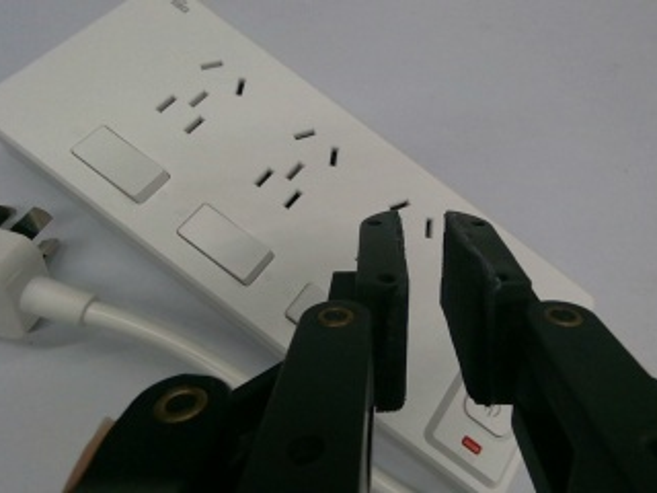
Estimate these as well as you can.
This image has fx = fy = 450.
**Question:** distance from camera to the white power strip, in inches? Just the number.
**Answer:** 6

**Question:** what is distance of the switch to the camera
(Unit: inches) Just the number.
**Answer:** 6

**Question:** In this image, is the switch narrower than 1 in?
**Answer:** yes

